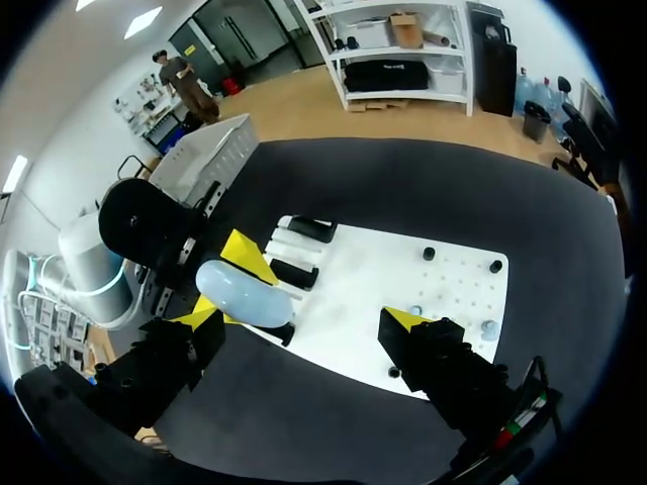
farthest of point (141, 126) and the case seen at (244, 293) ... Point (141, 126).
farthest of point (394, 73) and point (384, 401) ... Point (394, 73).
farthest of point (361, 402) and point (165, 98) ... Point (165, 98).
farthest of point (321, 262) and point (366, 122) ... Point (366, 122).
the case seen at (244, 293) to point (361, 402) dist ... 17 centimeters.
measured distance point (366, 122) to point (394, 73) ... 53 centimeters.
